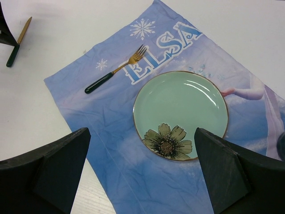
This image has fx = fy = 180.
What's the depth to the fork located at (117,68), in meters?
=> 0.452 meters from the camera.
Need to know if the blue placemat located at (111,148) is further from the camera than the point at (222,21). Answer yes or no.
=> No.
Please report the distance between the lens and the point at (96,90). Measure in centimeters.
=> 44.1 centimeters or so.
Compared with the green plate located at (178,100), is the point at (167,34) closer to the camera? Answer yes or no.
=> No.
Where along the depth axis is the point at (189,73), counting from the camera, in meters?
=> It's roughly 0.397 meters from the lens.
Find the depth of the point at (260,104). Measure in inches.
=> The depth is 14.3 inches.
